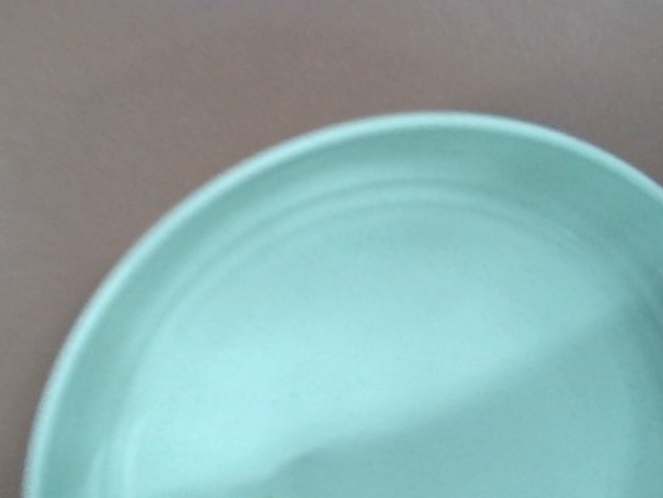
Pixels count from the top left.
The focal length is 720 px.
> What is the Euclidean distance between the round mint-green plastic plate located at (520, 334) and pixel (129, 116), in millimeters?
119 mm
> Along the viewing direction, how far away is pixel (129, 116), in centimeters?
18.7 cm
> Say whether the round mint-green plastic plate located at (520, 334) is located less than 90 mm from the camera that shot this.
no
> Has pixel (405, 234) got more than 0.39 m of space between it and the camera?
no
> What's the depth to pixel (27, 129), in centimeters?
18.4 cm
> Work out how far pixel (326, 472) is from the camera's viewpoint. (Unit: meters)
0.193 m
